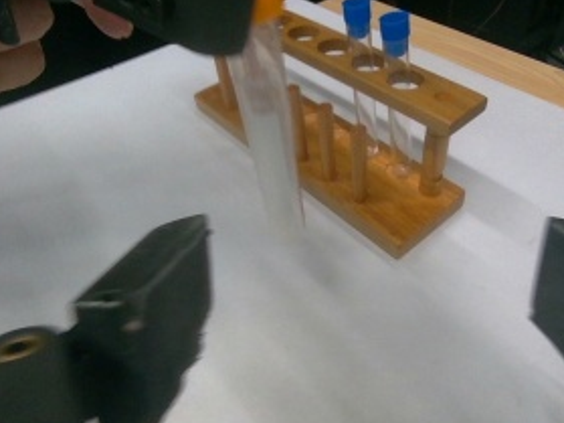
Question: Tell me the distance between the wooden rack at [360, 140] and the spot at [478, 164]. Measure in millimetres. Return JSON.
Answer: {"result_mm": 122}

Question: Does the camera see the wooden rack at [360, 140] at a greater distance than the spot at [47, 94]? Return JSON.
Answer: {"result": false}

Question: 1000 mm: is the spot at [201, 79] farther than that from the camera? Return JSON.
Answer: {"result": false}

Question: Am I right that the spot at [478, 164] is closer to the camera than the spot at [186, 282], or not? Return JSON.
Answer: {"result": false}

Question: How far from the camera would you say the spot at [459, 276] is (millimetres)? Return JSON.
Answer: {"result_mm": 254}

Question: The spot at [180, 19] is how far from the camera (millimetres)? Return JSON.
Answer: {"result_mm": 113}

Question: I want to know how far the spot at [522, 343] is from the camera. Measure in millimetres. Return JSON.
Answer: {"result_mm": 220}

